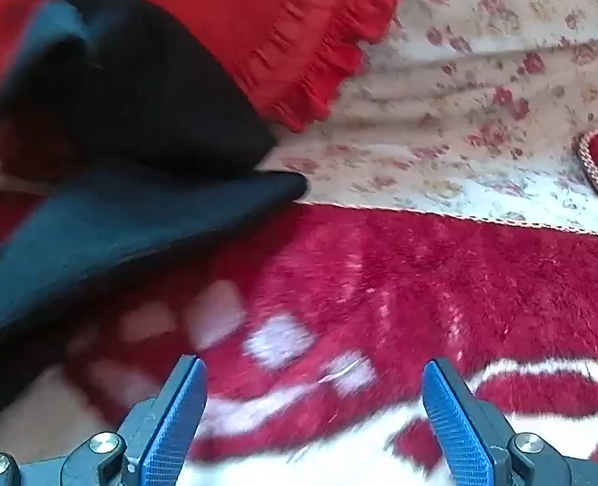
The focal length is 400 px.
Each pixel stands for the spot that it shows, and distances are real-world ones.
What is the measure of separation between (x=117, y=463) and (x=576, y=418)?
161mm

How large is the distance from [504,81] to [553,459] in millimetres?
358

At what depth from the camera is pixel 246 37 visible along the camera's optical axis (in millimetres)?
242

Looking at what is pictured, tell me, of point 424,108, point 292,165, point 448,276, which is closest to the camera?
point 448,276

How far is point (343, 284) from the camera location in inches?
6.69

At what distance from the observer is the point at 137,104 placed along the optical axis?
7.24 inches

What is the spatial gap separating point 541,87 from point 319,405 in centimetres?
36.9

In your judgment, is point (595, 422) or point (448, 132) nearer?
point (595, 422)

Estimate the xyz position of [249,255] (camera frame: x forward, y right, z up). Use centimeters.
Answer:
(18.5, -2.3, -0.6)

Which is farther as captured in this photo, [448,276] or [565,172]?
[565,172]

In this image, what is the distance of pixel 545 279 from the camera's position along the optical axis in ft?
0.565

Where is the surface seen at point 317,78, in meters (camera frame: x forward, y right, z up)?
(0.291, 0.014, 0.129)

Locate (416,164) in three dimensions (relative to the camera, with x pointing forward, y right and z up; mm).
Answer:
(305, 94, 63)

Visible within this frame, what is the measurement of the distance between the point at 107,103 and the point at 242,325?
0.130 metres

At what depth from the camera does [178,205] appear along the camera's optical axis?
0.580 feet

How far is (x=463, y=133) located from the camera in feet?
1.149

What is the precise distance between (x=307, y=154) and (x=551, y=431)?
260mm

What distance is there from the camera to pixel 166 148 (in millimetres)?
196

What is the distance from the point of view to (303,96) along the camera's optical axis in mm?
296

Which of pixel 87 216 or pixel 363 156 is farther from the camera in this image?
pixel 363 156

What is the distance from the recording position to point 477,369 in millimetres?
141

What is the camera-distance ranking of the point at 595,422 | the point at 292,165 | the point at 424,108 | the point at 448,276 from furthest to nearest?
the point at 424,108
the point at 292,165
the point at 448,276
the point at 595,422

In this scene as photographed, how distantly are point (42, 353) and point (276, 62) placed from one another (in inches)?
9.07
